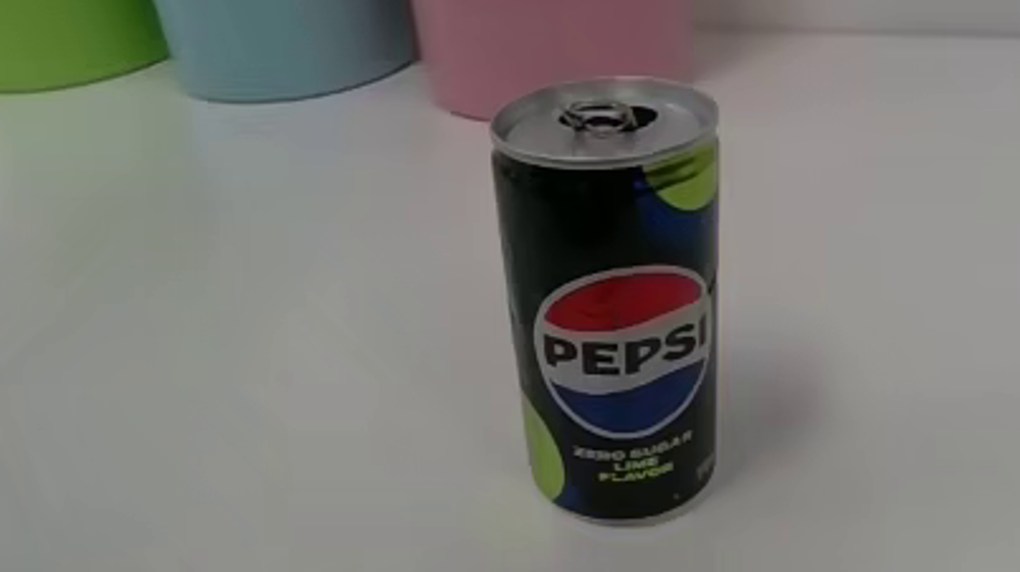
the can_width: 4.9 centimetres
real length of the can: 11.2 centimetres
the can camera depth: 21.4 centimetres
